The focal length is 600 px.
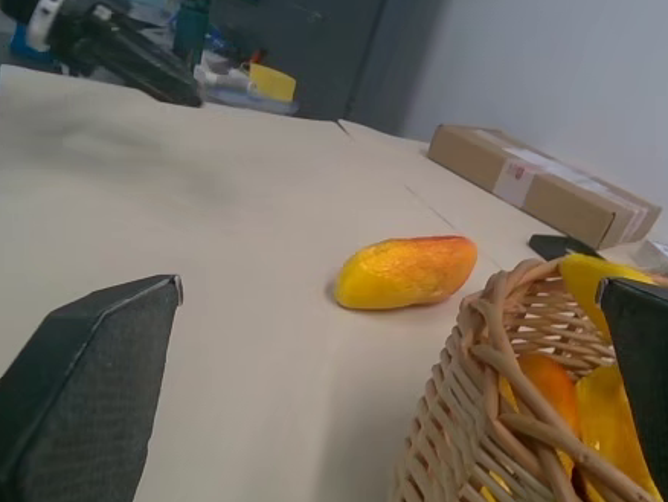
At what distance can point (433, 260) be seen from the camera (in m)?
0.396

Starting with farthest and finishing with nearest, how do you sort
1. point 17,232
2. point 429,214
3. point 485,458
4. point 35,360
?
point 429,214 → point 17,232 → point 485,458 → point 35,360

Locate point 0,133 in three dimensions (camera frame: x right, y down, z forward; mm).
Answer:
(-256, -90, 468)

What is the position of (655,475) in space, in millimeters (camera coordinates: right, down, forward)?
(45, 32, 83)

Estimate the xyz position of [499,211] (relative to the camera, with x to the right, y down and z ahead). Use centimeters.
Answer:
(20.0, -4.8, 72.4)

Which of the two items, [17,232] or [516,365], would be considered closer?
[516,365]

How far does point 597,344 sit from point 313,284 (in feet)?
0.610

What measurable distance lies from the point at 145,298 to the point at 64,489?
0.031 metres

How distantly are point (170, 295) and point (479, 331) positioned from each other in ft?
0.423

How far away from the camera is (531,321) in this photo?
0.273 m

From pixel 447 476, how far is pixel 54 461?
146 millimetres

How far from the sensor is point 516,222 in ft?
2.310

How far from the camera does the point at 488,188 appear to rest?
78.1 cm

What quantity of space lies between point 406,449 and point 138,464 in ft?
0.595

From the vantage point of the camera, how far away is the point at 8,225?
14.12 inches

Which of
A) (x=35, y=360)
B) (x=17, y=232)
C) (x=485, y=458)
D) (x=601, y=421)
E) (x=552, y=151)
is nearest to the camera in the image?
(x=35, y=360)

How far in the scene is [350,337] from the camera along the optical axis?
362 mm

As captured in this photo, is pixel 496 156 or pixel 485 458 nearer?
pixel 485 458

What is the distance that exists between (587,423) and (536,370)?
0.032m

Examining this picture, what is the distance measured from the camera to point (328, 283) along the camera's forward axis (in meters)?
0.416

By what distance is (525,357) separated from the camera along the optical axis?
26.7 cm

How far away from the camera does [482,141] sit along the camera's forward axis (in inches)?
31.49

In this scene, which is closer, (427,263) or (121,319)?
(121,319)
